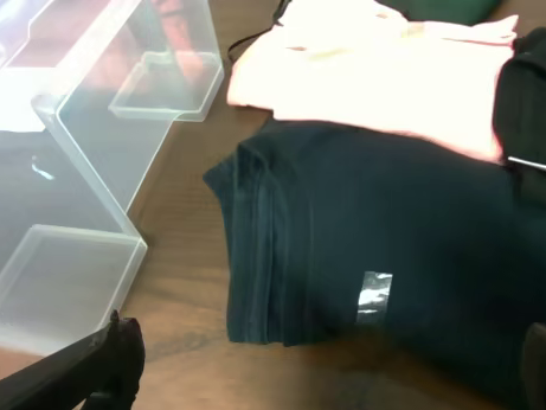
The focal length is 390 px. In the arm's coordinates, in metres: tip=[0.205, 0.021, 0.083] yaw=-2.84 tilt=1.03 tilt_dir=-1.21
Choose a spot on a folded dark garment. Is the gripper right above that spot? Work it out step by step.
Folded dark garment: at (419, 273)
Going straight down, the gripper lands at: (352, 406)
Gap right in the picture ≈ 0.033 m
Gap up in the picture ≈ 0.047 m
Picture right, in the arm's axes = (cos(yaw), sin(yaw)) = (cos(-2.84), sin(-2.84)) = (-0.955, -0.297)
Picture up, in the arm's axes = (-sin(yaw), cos(yaw)) = (0.297, -0.955)
Move = gap right × picture right + gap up × picture up = 0.033 × (-0.955, -0.297) + 0.047 × (0.297, -0.955) = (-0.018, -0.055) m
Target = tip + move = (0.205, 0.021) + (-0.018, -0.055) = (0.187, -0.034) m
Length of the move = √((-0.018)² + (-0.055)²) = 0.058 m
Lined up (within 0.02 m)? 0.058 ≥ 0.02, so no
